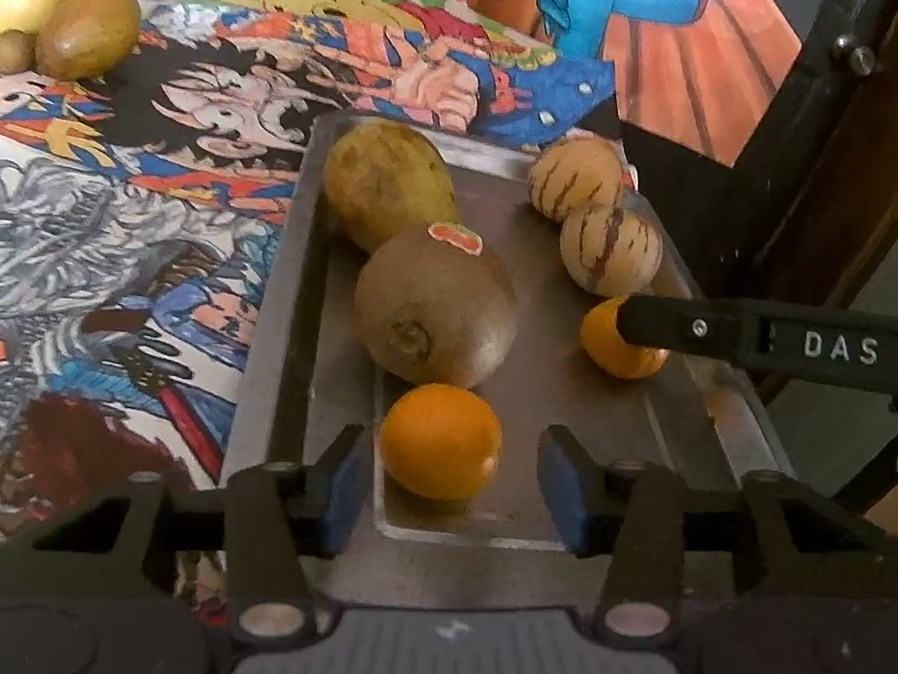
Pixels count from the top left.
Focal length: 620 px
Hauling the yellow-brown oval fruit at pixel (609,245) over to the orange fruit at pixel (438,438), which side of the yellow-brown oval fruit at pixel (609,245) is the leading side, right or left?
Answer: left
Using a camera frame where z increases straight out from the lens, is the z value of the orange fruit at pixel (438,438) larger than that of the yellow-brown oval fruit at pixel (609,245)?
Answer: no
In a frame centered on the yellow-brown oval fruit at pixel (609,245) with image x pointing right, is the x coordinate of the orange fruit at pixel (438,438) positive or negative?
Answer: negative
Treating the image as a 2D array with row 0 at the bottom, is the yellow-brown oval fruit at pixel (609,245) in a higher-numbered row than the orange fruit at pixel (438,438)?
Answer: yes
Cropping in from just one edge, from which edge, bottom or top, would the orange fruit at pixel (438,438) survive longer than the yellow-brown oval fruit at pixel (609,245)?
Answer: top
